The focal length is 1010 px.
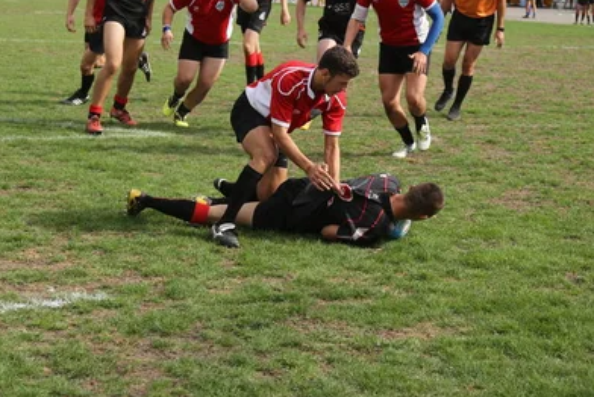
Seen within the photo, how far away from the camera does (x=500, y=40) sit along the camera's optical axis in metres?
12.1

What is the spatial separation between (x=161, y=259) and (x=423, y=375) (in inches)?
85.7

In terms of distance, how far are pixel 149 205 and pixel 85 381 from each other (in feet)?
8.31

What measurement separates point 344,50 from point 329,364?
7.41 feet

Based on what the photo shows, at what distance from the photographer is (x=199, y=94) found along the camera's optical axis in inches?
432

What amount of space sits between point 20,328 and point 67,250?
1.33 metres

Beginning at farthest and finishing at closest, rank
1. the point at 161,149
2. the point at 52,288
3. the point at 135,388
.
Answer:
the point at 161,149 → the point at 52,288 → the point at 135,388

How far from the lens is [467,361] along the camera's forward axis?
4.67m

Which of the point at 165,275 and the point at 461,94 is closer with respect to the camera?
the point at 165,275

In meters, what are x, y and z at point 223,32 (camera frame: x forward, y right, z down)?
(10.70, -0.78, -1.76)

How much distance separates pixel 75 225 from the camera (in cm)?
688

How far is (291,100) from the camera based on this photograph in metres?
6.49

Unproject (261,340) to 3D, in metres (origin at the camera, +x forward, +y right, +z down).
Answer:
(4.90, -0.17, 0.68)

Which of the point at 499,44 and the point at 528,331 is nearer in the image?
the point at 528,331

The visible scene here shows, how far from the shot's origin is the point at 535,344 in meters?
4.88

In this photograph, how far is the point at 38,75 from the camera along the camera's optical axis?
14957 millimetres

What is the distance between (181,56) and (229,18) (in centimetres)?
68

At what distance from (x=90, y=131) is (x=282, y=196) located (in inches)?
159

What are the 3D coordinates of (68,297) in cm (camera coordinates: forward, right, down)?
(545, -121, 53)

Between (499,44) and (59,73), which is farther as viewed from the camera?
(59,73)

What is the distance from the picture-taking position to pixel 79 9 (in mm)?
34701

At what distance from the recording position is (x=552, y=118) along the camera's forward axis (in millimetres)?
12246

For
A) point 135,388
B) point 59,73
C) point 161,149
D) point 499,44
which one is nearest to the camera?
point 135,388
